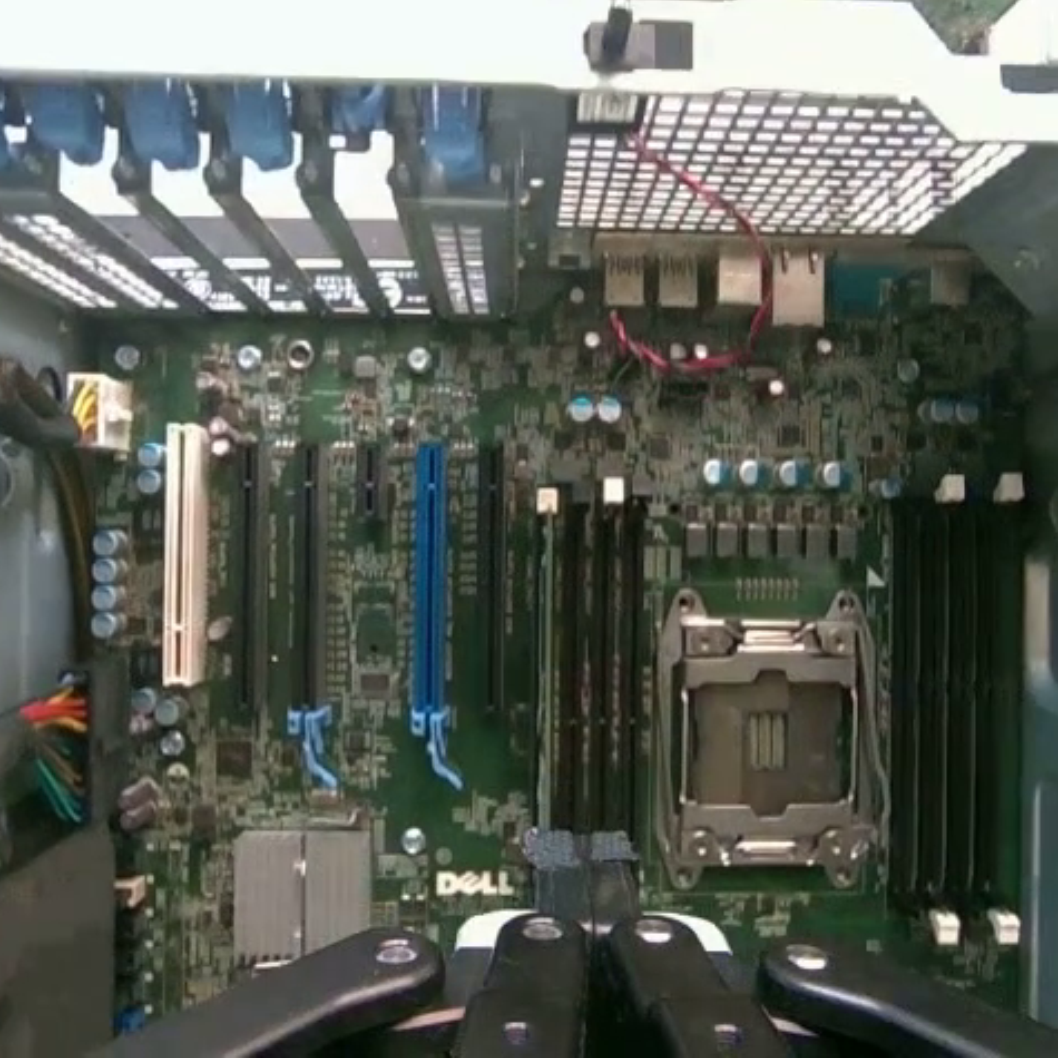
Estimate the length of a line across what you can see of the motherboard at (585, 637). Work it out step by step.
Actual span ≈ 31.5 cm
Edge pixels: (126, 646), (1019, 630)
Apparent span = √((1019 - 126)² + (646 - 630)²) = 893 px
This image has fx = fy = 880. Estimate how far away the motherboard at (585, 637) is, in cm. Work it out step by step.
Depth = focal length · actual span / apparent span = 880 · 31.5 / 893 = 31.0 cm
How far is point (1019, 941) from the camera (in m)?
0.310
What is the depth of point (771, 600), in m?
0.310
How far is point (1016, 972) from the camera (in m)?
0.311
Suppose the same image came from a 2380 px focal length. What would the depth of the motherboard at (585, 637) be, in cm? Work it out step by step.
Depth = focal length · actual span / apparent span = 2380 · 31.5 / 893 = 84.0 cm
